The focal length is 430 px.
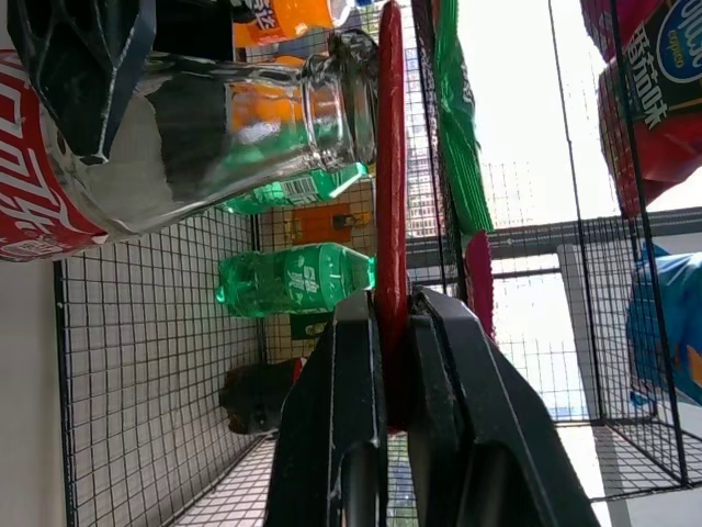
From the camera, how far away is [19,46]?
0.277 feet

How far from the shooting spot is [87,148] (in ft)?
0.291

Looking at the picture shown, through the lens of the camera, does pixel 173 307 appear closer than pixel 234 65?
No

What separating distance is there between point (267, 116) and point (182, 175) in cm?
2.5

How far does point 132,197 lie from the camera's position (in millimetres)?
107

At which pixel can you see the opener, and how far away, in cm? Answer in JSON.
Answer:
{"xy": [392, 166], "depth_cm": 8.2}

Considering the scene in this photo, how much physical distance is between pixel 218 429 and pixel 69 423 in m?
0.155

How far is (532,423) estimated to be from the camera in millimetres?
60

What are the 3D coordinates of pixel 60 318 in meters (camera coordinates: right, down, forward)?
(-0.140, 0.027, 0.210)

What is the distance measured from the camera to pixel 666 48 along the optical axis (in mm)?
274

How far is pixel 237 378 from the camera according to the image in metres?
0.372

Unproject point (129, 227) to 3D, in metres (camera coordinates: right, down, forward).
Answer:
(-0.058, -0.009, 0.115)

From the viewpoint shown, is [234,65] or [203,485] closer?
[234,65]

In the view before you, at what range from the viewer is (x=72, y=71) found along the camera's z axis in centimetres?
8.4

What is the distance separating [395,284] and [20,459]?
19.6 cm

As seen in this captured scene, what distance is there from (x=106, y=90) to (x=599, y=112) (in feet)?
1.279

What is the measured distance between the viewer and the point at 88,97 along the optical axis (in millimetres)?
86
